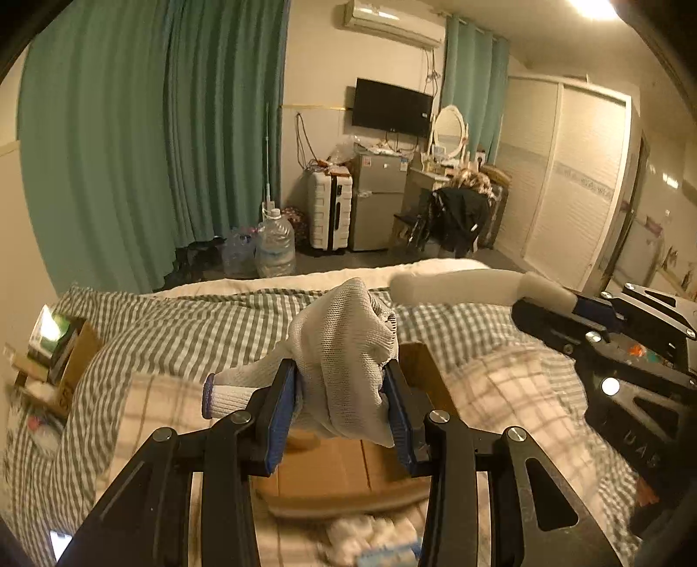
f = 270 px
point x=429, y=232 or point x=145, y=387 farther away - Point x=429, y=232
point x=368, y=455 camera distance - 1 foot
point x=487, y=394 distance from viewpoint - 1 foot
